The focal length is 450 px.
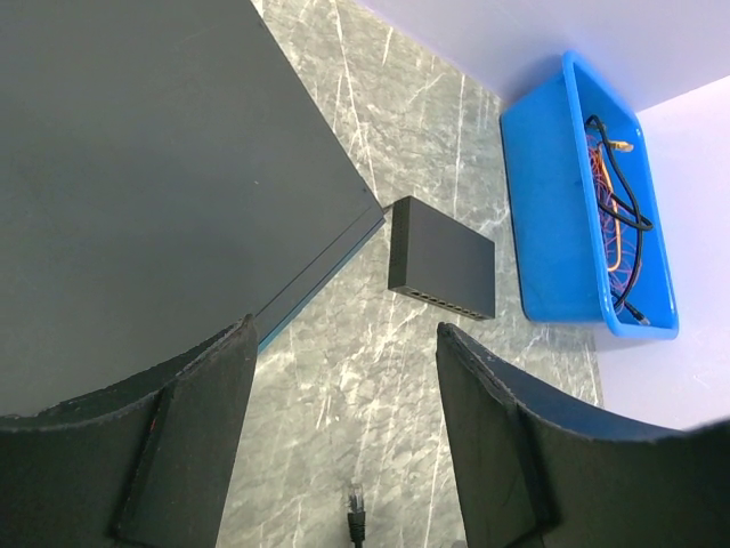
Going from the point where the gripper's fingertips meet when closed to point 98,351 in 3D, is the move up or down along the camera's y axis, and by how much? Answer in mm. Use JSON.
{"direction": "down", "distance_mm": 22}

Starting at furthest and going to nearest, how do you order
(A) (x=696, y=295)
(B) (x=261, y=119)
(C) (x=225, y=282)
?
(A) (x=696, y=295)
(B) (x=261, y=119)
(C) (x=225, y=282)

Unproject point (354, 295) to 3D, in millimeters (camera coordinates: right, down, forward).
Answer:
(-9, 17, 424)

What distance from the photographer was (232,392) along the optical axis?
0.404 ft

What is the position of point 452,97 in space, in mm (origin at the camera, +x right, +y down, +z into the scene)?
(122, -246, 610)

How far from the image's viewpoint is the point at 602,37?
60.6 cm

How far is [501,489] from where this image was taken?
82 millimetres

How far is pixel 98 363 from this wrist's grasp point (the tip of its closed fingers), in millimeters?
161

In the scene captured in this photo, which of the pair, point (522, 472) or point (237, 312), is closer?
point (522, 472)

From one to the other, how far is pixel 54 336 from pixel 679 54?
836mm

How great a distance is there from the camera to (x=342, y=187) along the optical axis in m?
0.378

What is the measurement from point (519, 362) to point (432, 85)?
386 millimetres

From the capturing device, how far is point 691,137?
737 millimetres

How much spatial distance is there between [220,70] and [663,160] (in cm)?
76.9

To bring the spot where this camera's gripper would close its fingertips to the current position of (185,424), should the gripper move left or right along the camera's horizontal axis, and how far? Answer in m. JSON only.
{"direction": "left", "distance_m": 0.031}

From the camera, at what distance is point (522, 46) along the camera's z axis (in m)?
0.612

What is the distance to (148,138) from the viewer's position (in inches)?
10.75

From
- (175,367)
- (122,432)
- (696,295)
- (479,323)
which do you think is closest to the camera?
(122,432)

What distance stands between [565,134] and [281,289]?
0.466 metres

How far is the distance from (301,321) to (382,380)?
10.6 cm

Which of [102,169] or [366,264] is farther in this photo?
[366,264]

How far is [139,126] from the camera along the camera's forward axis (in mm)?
271

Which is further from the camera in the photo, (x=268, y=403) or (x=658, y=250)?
(x=658, y=250)

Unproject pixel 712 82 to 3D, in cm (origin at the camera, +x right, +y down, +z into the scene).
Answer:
(57.0, -31.7, 72.2)

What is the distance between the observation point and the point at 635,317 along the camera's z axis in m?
0.723

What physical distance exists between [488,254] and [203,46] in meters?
0.381

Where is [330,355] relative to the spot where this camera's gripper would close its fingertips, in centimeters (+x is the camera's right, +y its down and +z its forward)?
(-2.3, 5.1, 24.2)
